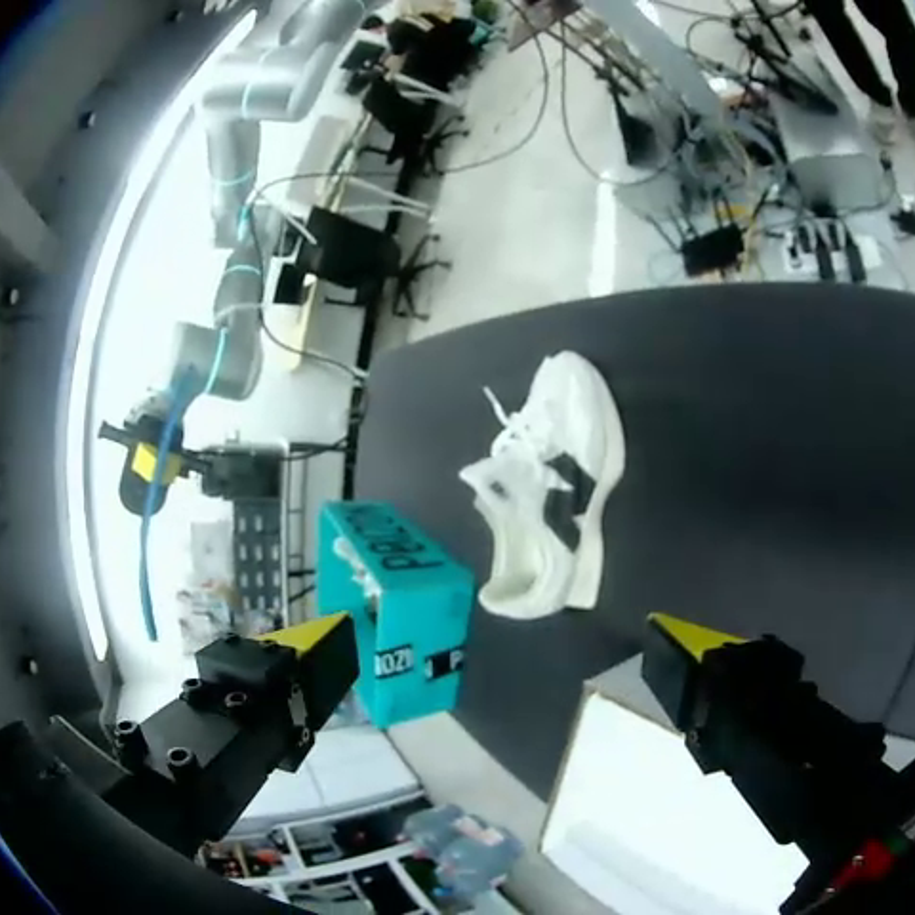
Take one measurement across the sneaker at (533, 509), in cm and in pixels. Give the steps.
Actual size ≈ 27.7 cm
Endpoints: (513, 615), (564, 353)
Size in the image = √((564 − 513)² + (615 − 353)²) = 267 px
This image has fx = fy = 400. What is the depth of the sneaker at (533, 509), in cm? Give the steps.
Depth = focal length × actual size / size in the image = 400 × 27.7 / 267 = 41.5 cm
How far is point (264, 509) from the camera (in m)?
2.521
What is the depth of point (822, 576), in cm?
24.1
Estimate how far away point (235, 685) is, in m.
0.062
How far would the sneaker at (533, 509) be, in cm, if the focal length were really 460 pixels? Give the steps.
Depth = focal length × actual size / size in the image = 460 × 27.7 / 267 = 47.7 cm
